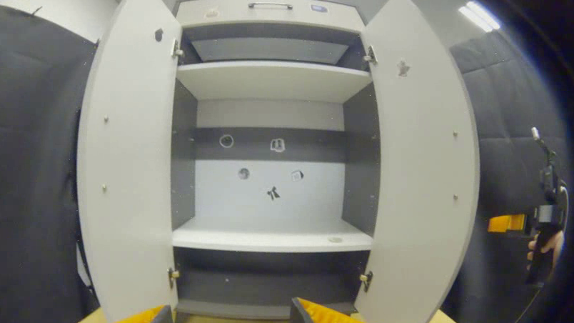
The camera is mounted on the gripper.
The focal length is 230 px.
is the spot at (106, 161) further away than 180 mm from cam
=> Yes
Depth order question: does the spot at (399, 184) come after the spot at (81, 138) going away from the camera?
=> Yes
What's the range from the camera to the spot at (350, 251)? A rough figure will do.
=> Around 627 mm
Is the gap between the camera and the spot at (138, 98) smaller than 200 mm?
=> No
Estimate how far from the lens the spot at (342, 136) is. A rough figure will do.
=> Around 777 mm
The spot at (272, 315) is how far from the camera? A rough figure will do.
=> Around 448 mm
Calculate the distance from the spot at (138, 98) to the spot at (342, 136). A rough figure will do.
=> Around 634 mm
